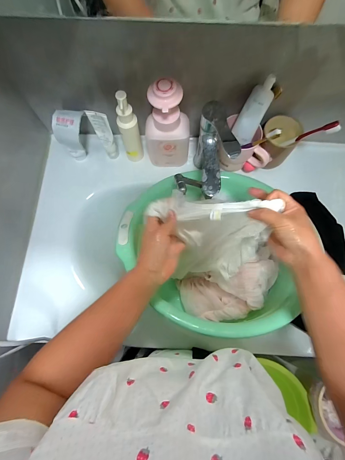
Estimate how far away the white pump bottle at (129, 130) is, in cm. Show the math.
Edges: (117, 91), (139, 160)
Physical span ≈ 15.4 cm
Span in the image = √((139 - 117)² + (160 - 91)²) = 72 px
Focal length ≈ 230 px
Depth = focal length · physical span / span in the image = 230 · 15.4 / 72 = 49.2 cm
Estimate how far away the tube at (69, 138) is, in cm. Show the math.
Edges: (73, 110), (76, 160)
Physical span ≈ 11.3 cm
Span in the image = √((76 - 73)² + (160 - 110)²) = 50 px
Depth = focal length · physical span / span in the image = 230 · 11.3 / 50 = 52.0 cm
